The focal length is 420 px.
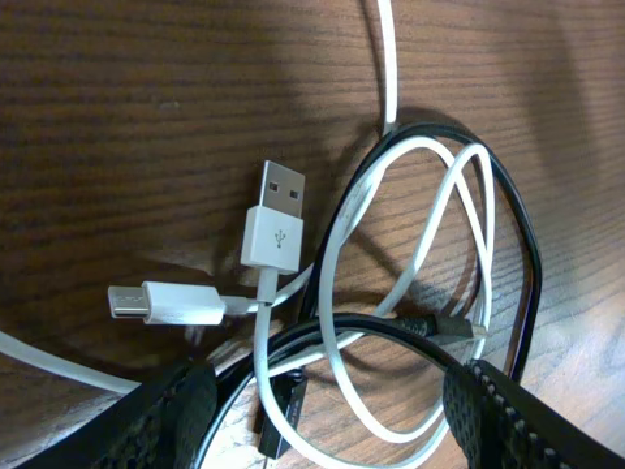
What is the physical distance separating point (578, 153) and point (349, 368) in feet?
0.479

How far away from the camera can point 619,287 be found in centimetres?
23.8

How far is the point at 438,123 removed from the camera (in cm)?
13.4

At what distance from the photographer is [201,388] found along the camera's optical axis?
0.098 meters

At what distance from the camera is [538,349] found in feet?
0.654

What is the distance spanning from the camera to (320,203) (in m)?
0.118

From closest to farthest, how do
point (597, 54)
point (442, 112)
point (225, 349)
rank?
point (225, 349) < point (442, 112) < point (597, 54)

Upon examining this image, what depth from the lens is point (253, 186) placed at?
10.7 centimetres

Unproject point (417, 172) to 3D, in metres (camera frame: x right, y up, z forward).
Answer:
(0.034, 0.020, 0.136)

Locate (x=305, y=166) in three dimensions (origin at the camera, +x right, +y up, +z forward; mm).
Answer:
(-2, 18, 114)

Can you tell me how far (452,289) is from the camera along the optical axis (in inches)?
6.13

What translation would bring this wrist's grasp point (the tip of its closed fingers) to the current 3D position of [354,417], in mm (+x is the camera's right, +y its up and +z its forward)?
(11, -27, 45)

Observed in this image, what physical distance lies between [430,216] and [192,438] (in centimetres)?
9.1

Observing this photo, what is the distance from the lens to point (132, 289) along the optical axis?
0.307 ft

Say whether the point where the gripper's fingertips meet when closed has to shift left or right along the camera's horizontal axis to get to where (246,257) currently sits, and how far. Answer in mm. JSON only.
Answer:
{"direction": "left", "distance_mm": 19}

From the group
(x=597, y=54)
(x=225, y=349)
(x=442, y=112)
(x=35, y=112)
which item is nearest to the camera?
(x=35, y=112)

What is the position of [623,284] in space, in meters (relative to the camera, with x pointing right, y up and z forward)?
(0.184, -0.030, 0.240)

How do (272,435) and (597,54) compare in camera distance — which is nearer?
(272,435)

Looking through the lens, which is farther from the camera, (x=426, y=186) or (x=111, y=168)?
(x=426, y=186)

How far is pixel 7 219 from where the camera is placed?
8.2 cm

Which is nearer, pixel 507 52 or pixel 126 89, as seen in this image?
pixel 126 89

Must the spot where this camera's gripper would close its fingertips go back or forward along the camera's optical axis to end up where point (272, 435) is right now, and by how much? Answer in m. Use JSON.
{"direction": "forward", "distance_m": 0.021}

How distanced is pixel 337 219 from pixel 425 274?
0.162ft

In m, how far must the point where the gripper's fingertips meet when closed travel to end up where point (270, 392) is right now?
0.019
